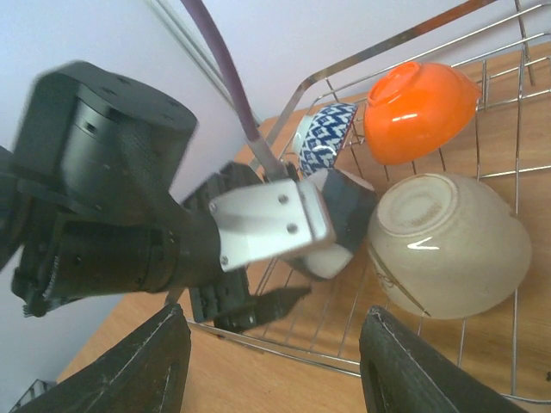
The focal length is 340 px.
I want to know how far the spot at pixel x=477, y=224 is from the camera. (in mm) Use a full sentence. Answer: The spot at pixel x=477, y=224 has a depth from the camera of 201 mm.
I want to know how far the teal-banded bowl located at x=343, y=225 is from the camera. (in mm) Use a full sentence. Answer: The teal-banded bowl located at x=343, y=225 has a depth from the camera of 268 mm.
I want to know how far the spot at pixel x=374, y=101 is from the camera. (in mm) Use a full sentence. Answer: The spot at pixel x=374, y=101 has a depth from the camera of 321 mm.
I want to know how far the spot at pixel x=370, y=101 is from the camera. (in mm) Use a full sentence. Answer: The spot at pixel x=370, y=101 has a depth from the camera of 325 mm.
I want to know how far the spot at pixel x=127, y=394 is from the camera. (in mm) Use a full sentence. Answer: The spot at pixel x=127, y=394 has a depth from the camera of 59 mm.
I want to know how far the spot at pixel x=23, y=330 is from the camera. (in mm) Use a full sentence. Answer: The spot at pixel x=23, y=330 has a depth from the camera of 619 mm.
